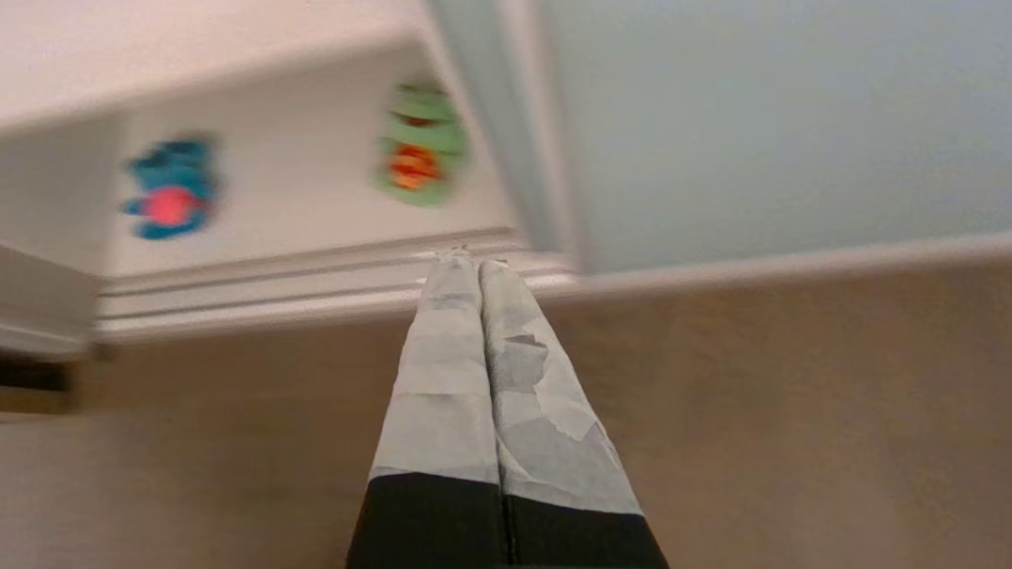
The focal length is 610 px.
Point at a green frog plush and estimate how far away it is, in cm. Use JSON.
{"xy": [426, 137], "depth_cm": 88.4}
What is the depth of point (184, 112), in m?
1.110
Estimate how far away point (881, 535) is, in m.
0.760
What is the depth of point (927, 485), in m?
0.758
